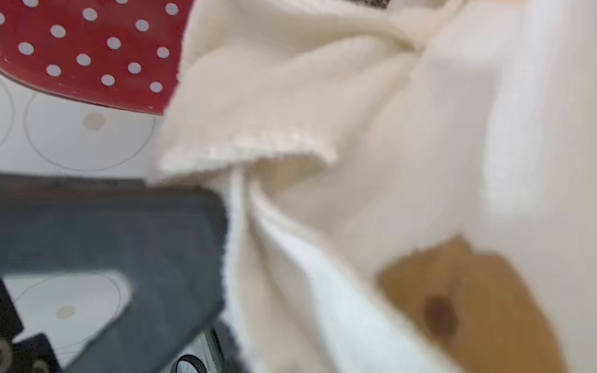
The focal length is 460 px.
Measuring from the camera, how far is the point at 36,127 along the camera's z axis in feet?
1.552

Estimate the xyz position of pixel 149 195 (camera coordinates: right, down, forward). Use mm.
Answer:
(-21, 1, 74)

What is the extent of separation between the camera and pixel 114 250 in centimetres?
7.4

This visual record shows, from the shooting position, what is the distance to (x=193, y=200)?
74 millimetres

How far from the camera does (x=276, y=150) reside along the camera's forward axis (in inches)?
2.82

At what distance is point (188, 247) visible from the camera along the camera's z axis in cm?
7.4

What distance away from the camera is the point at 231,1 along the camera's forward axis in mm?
102

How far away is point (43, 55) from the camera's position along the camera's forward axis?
0.261 m

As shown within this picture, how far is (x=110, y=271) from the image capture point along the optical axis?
0.075 m

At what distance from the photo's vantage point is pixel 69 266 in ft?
0.244
